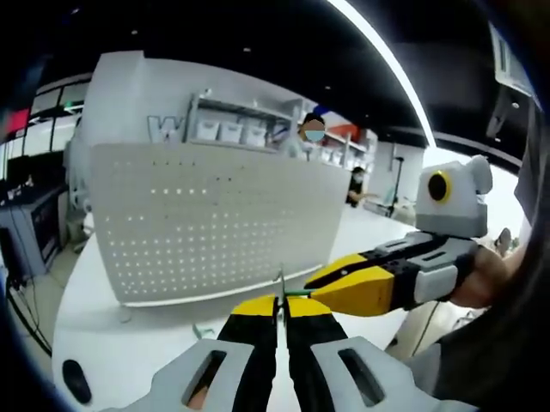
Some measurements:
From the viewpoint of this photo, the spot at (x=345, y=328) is 0.371 m away.
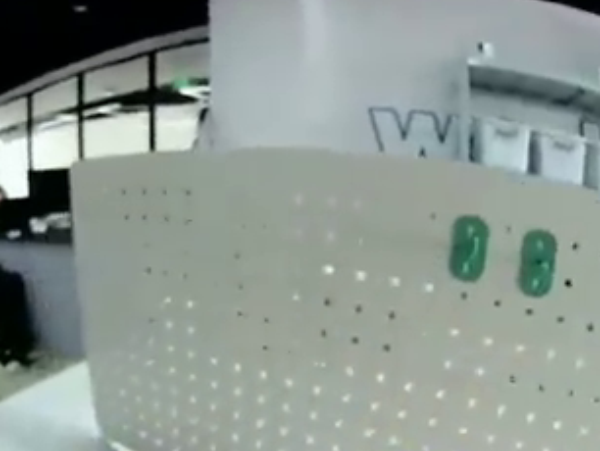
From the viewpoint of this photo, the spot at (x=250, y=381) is 0.350 m away.
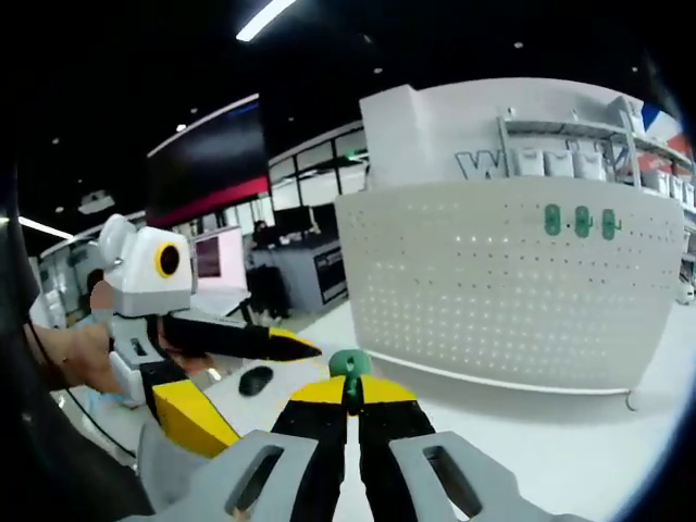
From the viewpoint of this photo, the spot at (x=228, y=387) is 0.444 m away.
